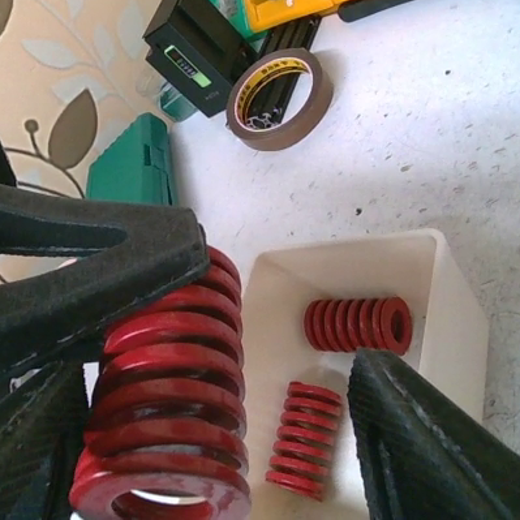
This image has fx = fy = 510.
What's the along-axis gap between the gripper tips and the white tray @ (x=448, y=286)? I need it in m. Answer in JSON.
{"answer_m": 0.103}
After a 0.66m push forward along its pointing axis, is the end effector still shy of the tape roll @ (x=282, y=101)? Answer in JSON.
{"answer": false}
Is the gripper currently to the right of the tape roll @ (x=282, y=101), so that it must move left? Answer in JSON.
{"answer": false}
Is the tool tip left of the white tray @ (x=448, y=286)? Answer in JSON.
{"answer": true}
